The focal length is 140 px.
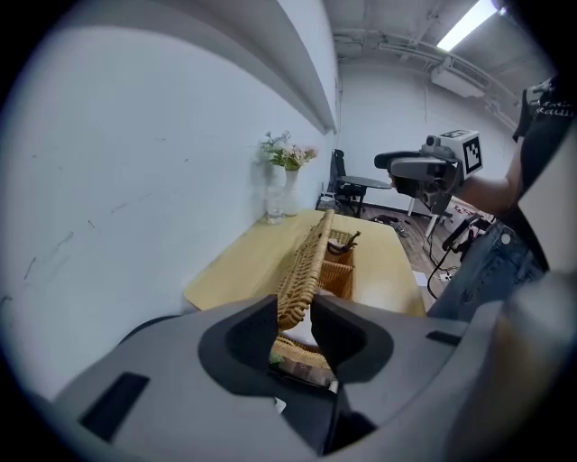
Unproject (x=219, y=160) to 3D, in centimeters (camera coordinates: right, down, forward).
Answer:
(-19.7, -19.2, 32.8)

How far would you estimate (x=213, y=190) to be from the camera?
33.3 cm

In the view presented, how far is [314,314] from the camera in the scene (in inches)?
3.54

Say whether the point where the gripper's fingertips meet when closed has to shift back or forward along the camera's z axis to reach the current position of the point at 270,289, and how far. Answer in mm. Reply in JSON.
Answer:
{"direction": "forward", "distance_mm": 195}

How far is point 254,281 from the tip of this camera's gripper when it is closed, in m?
0.245

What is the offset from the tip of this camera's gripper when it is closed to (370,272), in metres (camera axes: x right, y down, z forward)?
(0.224, 0.071, 0.244)

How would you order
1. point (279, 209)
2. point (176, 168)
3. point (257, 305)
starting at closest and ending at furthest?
point (257, 305) → point (176, 168) → point (279, 209)

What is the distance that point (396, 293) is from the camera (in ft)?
0.944

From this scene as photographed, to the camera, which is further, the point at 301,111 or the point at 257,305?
the point at 301,111

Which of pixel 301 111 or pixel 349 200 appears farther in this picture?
pixel 349 200

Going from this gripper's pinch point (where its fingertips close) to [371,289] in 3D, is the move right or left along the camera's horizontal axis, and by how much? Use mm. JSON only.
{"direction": "right", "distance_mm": 203}

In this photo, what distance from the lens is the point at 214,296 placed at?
0.277 metres

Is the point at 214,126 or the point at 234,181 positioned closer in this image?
the point at 214,126

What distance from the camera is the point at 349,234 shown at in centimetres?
35.5

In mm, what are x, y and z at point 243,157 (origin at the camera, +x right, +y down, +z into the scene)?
(-159, -245, 417)

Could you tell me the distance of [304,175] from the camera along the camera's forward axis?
116.3 centimetres

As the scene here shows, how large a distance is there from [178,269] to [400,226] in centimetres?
295.1

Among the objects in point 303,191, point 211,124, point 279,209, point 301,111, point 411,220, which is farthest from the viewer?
point 411,220

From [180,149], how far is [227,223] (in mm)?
246

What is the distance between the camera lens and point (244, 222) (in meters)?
0.494

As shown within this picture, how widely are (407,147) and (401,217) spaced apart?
4.907 ft

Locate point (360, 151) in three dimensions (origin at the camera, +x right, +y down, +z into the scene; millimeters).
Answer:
(1399, -1580, 2343)

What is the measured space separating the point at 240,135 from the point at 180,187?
0.848 ft

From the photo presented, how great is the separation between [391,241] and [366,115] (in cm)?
293.6

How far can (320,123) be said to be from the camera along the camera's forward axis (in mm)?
1454

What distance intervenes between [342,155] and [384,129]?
1072 mm

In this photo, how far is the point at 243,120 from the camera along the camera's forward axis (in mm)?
365
